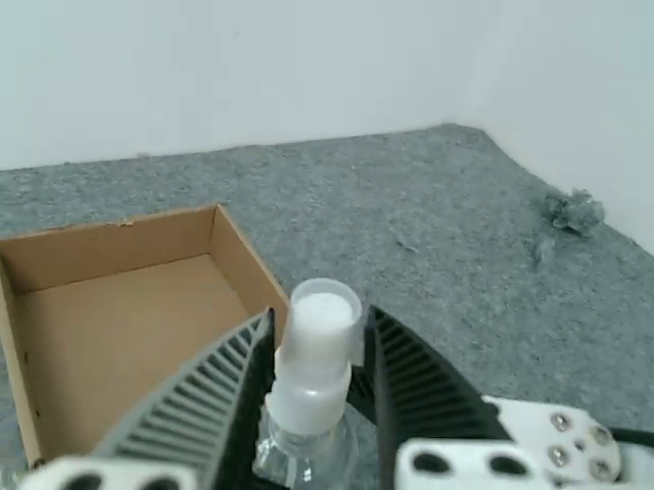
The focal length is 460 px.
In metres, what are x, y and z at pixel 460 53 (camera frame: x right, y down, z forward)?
(0.198, -0.290, 0.689)

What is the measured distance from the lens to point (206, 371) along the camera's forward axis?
3.96 inches

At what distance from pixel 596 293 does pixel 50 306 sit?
0.530 m

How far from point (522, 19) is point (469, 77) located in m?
0.107

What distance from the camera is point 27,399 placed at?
0.223m

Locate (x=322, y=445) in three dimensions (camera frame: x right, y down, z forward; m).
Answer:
(-0.002, 0.066, 0.155)

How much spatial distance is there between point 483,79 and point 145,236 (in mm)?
633

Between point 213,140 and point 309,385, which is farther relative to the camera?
point 213,140

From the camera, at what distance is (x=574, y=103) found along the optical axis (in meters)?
0.670

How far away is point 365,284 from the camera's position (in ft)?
1.413

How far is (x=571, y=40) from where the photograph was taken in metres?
0.650

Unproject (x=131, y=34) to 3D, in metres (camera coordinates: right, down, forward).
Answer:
(-0.177, -0.193, 0.418)

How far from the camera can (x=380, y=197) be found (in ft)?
1.849

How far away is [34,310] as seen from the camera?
31.9 centimetres

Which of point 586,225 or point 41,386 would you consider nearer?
point 41,386

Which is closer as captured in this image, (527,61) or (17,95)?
(17,95)

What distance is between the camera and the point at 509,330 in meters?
0.433

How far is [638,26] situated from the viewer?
57.7 cm

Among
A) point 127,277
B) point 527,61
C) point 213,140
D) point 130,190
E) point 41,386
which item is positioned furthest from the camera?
point 527,61

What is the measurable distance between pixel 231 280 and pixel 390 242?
19.2 cm

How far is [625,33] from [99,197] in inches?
26.01

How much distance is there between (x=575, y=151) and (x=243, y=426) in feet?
2.387

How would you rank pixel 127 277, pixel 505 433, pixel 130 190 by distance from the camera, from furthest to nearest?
pixel 130 190
pixel 127 277
pixel 505 433
